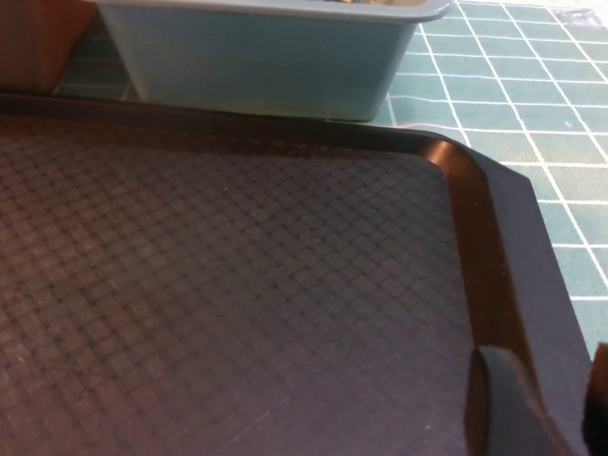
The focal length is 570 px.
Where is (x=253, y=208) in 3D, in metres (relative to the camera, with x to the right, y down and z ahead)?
(-0.029, -0.011, 0.330)

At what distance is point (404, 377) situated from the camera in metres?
0.249

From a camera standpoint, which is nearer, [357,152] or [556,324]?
[556,324]

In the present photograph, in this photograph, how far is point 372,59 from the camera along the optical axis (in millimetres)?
361

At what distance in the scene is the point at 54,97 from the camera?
0.390 meters

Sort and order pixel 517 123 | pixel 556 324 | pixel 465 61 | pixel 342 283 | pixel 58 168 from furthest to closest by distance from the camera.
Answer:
pixel 465 61
pixel 517 123
pixel 58 168
pixel 342 283
pixel 556 324

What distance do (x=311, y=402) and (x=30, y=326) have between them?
0.428 ft

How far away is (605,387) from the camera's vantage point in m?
0.092

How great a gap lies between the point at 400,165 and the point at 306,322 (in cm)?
14.3

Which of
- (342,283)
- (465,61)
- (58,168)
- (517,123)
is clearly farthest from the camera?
(465,61)

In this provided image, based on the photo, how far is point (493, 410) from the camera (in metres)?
0.085

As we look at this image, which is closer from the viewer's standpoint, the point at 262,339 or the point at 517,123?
the point at 262,339

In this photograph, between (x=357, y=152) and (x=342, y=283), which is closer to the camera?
(x=342, y=283)

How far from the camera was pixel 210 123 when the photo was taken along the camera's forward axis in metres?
0.383

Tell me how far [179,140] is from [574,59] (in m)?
0.355

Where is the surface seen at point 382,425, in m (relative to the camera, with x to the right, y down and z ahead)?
(0.032, 0.081, 0.232)

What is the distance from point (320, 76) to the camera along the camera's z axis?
0.374 m

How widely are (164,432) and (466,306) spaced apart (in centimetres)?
15.0

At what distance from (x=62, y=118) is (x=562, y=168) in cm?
33.2

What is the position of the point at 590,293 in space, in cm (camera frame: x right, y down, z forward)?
(15.2, 3.5, 29.6)

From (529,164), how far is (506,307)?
161mm

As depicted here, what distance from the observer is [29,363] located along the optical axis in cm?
25.1

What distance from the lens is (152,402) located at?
0.238 metres
